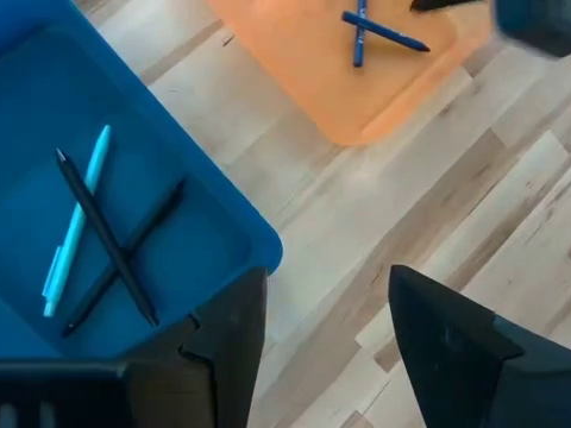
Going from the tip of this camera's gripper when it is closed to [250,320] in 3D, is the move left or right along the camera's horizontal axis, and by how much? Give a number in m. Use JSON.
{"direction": "left", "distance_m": 0.022}

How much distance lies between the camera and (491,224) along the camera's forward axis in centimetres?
35.4

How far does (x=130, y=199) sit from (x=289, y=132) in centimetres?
13.9

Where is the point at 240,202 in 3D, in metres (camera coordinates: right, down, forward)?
(-0.030, -0.008, 0.266)

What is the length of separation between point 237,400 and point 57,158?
0.913 ft

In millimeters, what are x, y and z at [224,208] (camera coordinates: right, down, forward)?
(-49, -4, 315)

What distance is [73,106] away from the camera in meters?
0.300

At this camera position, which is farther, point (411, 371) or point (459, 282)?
point (459, 282)

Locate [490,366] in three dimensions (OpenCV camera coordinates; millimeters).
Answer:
(33, 25, 60)

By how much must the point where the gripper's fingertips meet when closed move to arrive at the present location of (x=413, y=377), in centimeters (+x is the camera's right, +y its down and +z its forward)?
(1.6, 1.9, -1.9)

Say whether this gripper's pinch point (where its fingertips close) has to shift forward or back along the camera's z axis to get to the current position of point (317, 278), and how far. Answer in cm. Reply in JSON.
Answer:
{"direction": "forward", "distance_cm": 21.7}

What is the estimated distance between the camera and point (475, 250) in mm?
350

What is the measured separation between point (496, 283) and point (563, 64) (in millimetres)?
233

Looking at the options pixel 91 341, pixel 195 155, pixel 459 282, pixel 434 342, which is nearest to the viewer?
pixel 434 342

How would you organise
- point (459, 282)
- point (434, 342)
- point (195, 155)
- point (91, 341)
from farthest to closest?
point (459, 282) > point (91, 341) > point (195, 155) > point (434, 342)

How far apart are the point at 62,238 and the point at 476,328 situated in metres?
0.303

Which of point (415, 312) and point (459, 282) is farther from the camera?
point (459, 282)

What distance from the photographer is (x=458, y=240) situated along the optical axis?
34.8cm

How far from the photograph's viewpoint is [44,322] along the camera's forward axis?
0.288 meters

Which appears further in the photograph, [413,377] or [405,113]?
[405,113]

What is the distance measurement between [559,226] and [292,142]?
10.89 inches

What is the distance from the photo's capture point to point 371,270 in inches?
13.12

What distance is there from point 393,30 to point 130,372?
14.71 inches

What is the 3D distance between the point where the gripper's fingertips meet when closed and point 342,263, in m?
0.225

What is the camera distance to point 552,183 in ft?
1.205

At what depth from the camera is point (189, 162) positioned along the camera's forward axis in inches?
11.98

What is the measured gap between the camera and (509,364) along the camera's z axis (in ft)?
0.187
